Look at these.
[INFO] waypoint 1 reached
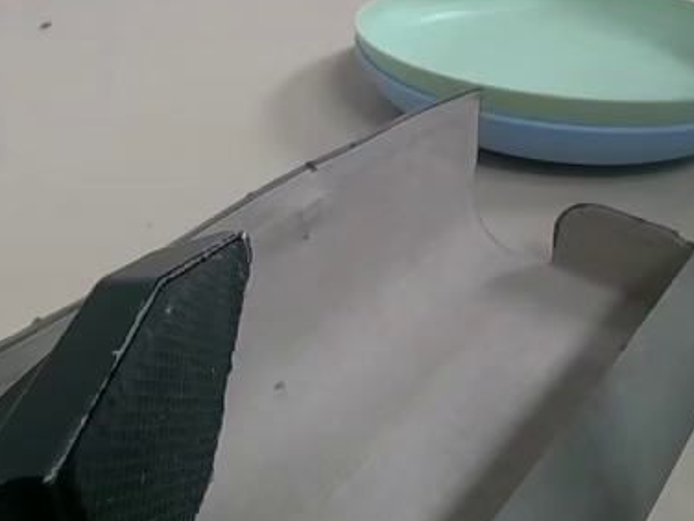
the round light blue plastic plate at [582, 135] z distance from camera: 24.5 cm
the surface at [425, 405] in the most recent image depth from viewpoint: 17.7 cm
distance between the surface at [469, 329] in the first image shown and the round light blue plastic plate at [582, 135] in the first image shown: 9.2 cm
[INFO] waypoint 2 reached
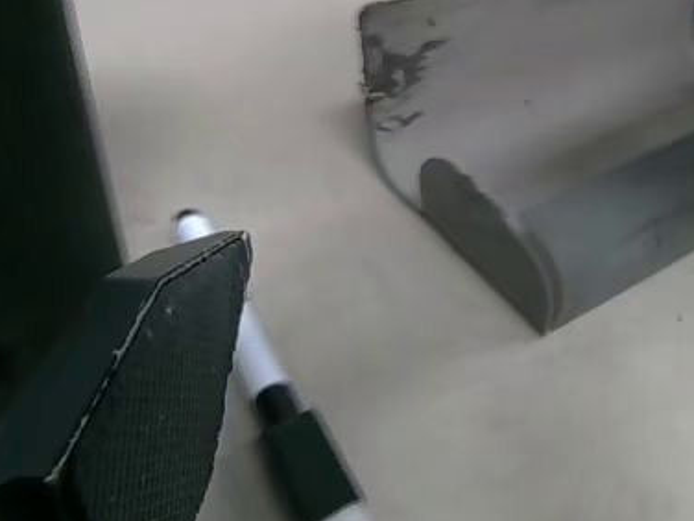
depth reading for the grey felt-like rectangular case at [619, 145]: 23.3 cm
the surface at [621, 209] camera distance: 17.4 cm
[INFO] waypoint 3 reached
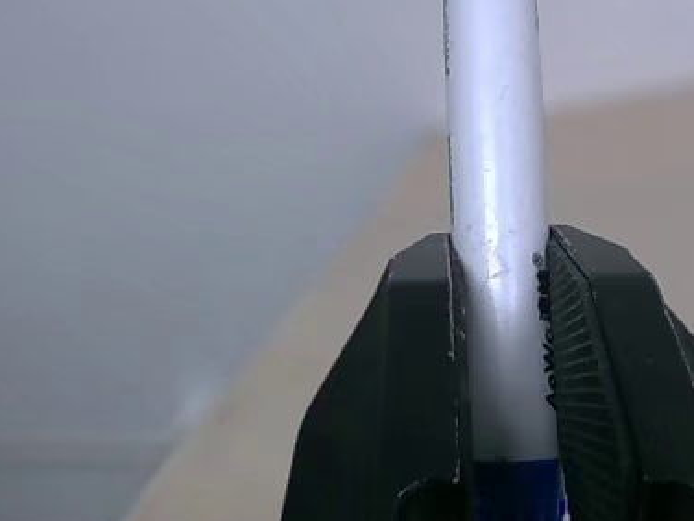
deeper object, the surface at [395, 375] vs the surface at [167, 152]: The surface at [167, 152]
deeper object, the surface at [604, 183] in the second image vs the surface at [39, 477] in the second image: The surface at [604, 183] in the second image
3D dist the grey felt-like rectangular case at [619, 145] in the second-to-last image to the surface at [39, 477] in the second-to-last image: 21.4 cm
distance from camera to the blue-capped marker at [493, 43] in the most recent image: 9.8 cm
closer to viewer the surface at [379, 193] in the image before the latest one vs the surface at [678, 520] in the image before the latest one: The surface at [678, 520] in the image before the latest one
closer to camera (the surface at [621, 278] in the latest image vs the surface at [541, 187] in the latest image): The surface at [621, 278] in the latest image
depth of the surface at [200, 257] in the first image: 9.0 cm
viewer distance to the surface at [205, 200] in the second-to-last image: 23.3 cm
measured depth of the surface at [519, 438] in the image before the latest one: 16.5 cm
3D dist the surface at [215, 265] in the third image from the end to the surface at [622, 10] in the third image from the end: 34.5 cm
